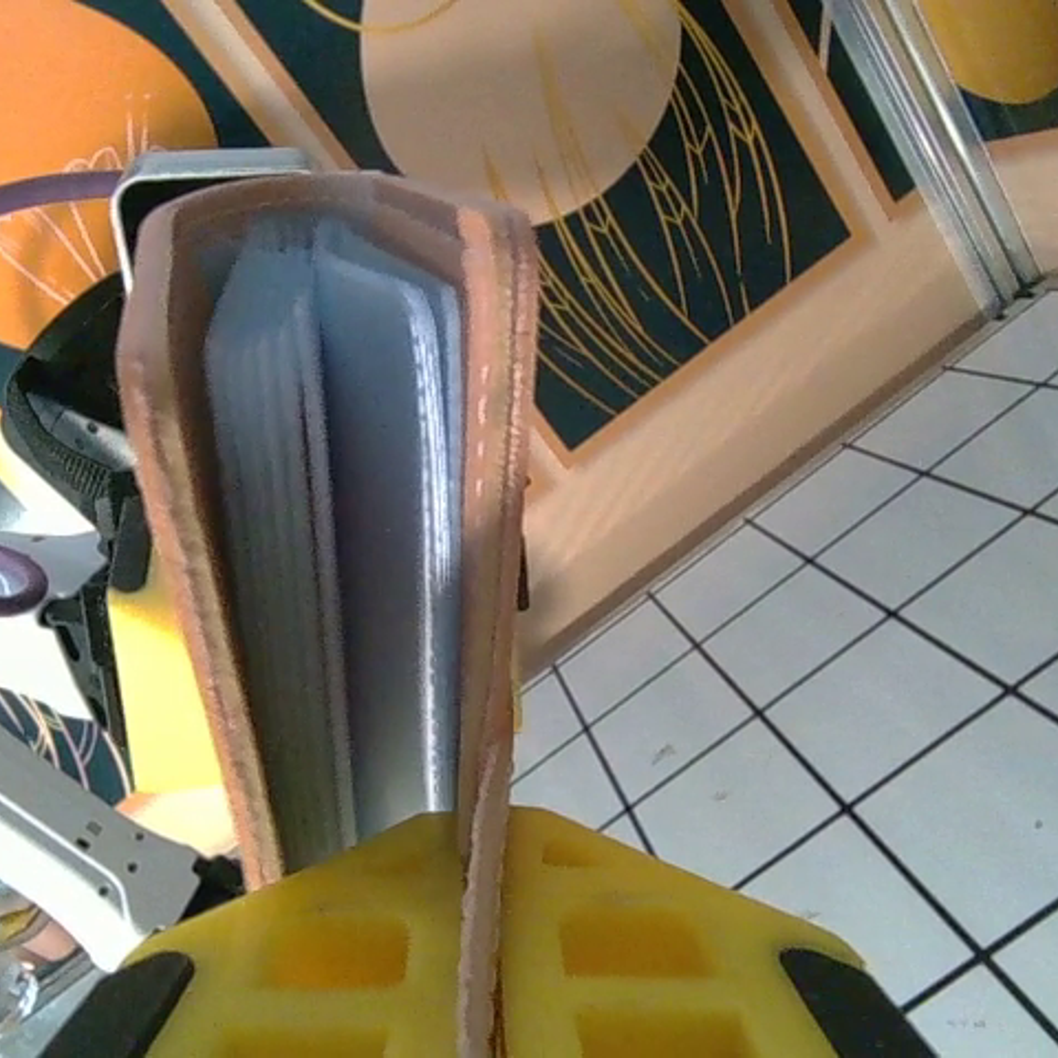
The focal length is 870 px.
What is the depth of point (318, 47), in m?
0.66
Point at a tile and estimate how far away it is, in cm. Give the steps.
Pixel: (902, 728)
Edge pixels: (810, 756), (946, 655)
Apparent size = √((946 - 810)² + (756 - 655)²) = 169 px
True size ≈ 9.3 cm
Distance = focal length · true size / apparent size = 870 · 9.3 / 169 = 47.9 cm
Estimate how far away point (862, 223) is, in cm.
74.9
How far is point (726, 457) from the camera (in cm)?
79.5
